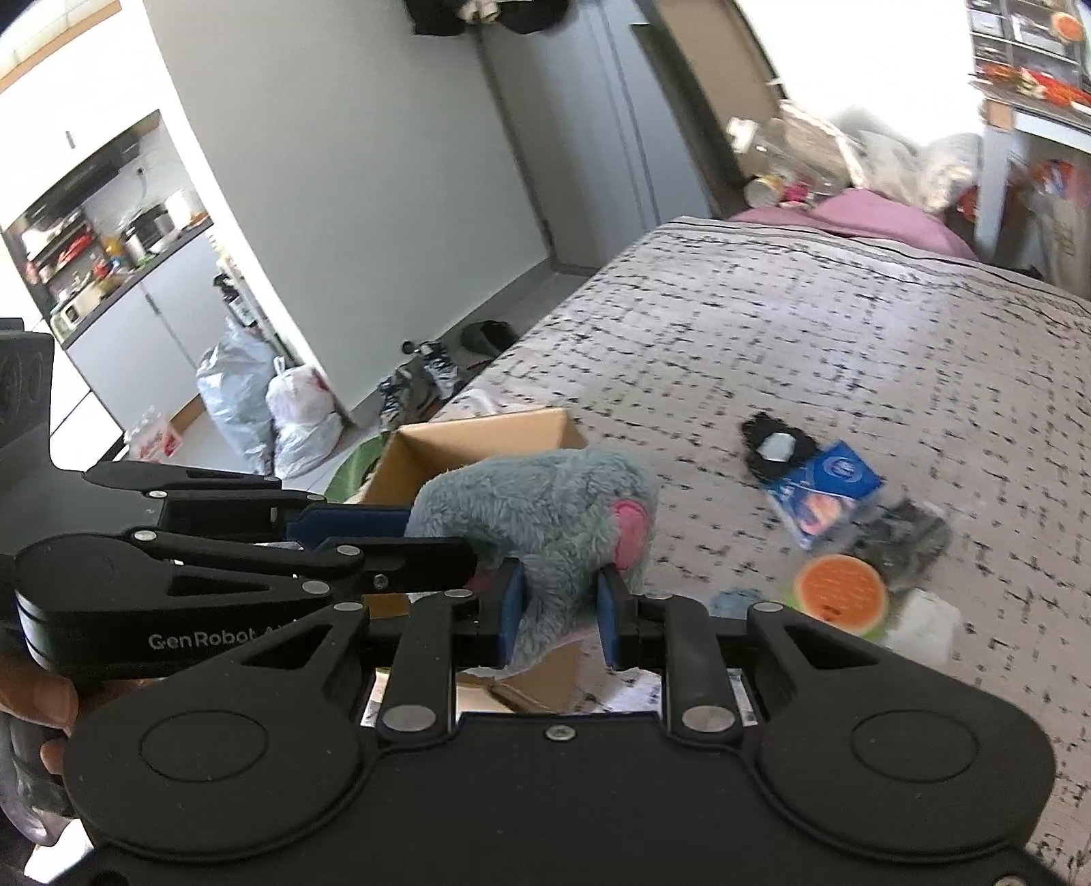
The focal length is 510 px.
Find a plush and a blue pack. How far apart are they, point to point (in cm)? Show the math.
Plush: at (570, 512), depth ≈ 13.7 cm
Blue pack: at (816, 496), depth ≈ 30.8 cm
Gap across the image ≈ 16.8 cm
Depth gap = 30.8 − 13.7 = 17.1 cm
Total distance = √(gap across the image² + depth gap²) = √(16.8² + 17.1²) = 24.0 cm
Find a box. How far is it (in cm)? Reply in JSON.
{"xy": [418, 453], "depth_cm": 41.3}
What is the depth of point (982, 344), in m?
0.37
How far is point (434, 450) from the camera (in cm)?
40.5
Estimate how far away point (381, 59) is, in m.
1.06
